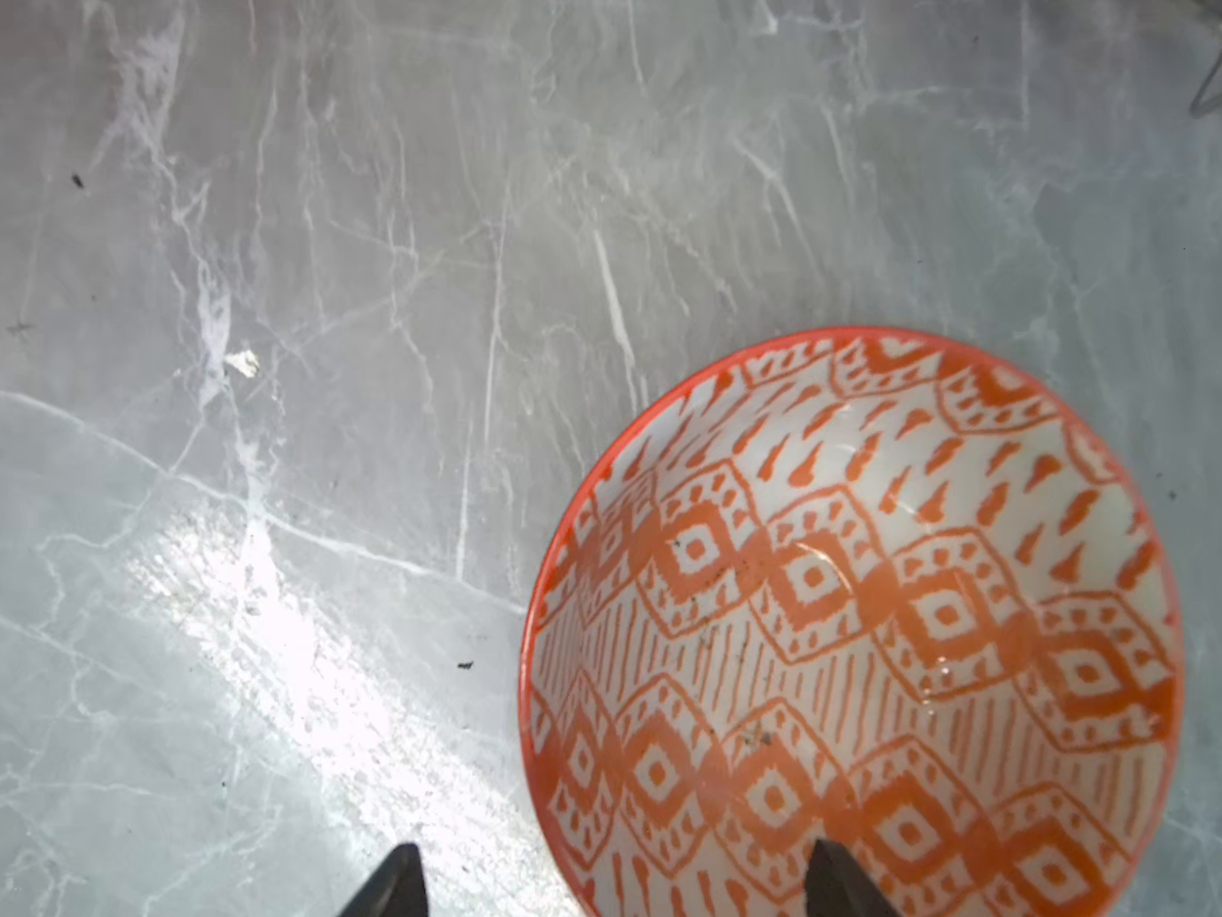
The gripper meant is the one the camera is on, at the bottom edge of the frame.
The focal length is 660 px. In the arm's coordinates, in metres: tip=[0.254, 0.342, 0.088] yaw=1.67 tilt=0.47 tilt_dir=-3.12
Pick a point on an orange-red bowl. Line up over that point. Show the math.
Orange-red bowl: at (848, 684)
Spot straight below the gripper: (603, 779)
Offset right in the picture ~ 0.059 m
Offset up in the picture ~ 0.009 m
Picture right, in the arm's axes = (cos(yaw), sin(yaw)) = (cos(1.67), sin(1.67)) = (-0.099, 0.995)
Picture up, in the arm's axes = (-sin(yaw), cos(yaw)) = (-0.995, -0.099)
Move = offset right * picture right + offset up * picture up = 0.059 * (-0.099, 0.995) + 0.009 * (-0.995, -0.099) = (-0.015, 0.058) m
Goal = tip + move = (0.254, 0.342) + (-0.015, 0.058) = (0.239, 0.400) m
Length of the move = sqrt((-0.015)**2 + 0.058**2) = 0.060 m
Lined up already (within 0.02 m)? 0.060 >= 0.02, so no
